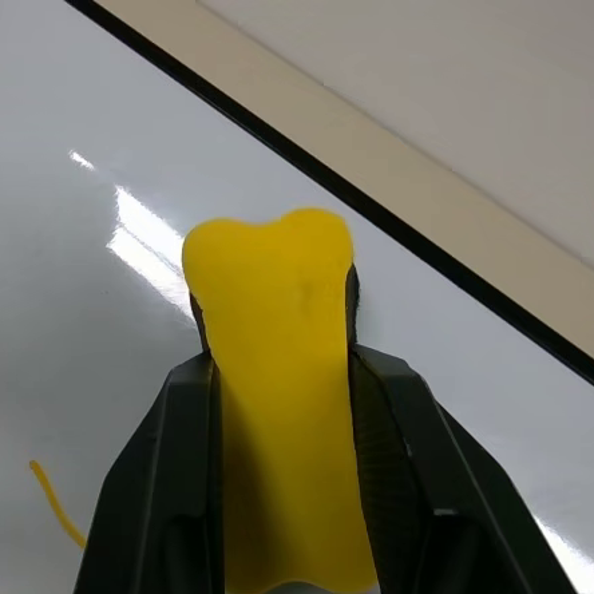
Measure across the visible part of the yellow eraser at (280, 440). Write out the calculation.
True span ≈ 6.5 cm
Edges: (265, 222), (291, 581)
Span in the image = √((291 − 265)² + (581 − 222)²) = 360 px
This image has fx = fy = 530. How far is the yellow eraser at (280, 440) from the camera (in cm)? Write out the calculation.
Distance from the camera = focal length × true span / span in the image = 530 × 6.5 / 360 = 9.6 cm
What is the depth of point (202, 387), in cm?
8.1
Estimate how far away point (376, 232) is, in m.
0.121
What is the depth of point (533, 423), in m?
0.108
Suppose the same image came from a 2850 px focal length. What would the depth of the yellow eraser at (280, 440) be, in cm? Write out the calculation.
Distance from the camera = focal length × true span / span in the image = 2850 × 6.5 / 360 = 51.5 cm
